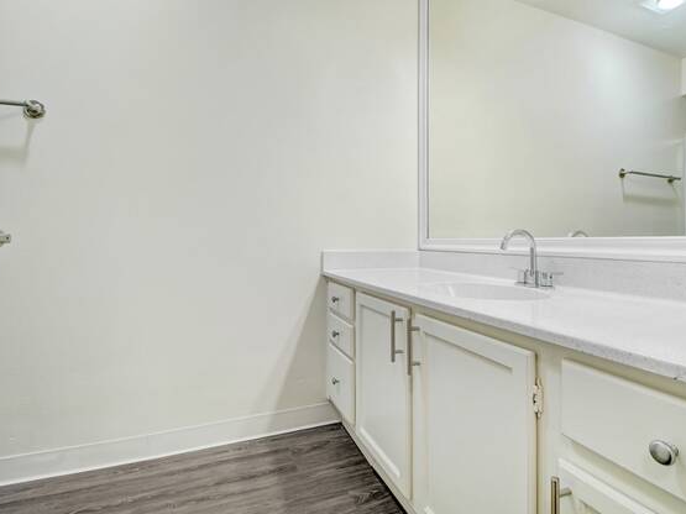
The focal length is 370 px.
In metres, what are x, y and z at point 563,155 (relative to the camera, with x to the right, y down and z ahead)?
(0.82, -0.38, 1.34)

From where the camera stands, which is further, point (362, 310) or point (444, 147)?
point (444, 147)

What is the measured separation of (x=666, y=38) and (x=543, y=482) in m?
1.17

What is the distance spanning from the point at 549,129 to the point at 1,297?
2154 mm

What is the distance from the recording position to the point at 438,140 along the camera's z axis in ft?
6.49

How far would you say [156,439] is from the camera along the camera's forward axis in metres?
1.64

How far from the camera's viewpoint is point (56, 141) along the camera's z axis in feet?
4.88

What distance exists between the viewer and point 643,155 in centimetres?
103

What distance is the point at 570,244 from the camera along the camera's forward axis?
125cm

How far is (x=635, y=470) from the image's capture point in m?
0.50

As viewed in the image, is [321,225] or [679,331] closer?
[679,331]

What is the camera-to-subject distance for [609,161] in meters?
1.13

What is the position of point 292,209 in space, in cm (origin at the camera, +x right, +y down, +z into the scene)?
(-24, -23, 181)

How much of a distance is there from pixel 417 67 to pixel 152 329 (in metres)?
1.86

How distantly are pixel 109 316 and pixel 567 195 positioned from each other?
1.85 metres

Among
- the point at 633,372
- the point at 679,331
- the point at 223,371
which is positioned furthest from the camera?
the point at 223,371

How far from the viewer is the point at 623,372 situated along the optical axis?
53cm

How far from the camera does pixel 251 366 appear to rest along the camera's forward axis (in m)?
1.78

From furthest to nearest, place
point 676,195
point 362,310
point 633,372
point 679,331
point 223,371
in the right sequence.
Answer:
point 223,371
point 362,310
point 676,195
point 679,331
point 633,372

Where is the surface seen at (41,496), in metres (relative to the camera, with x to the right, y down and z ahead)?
(-1.08, 0.86, 1.40)

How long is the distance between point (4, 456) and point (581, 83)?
2500 mm

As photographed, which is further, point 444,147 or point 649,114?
point 444,147

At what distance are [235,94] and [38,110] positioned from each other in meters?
0.72
